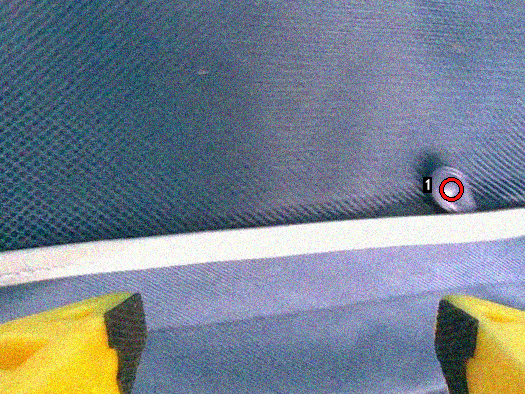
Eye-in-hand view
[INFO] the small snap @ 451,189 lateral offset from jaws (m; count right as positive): 0.058
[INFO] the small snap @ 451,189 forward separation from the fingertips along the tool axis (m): 0.057
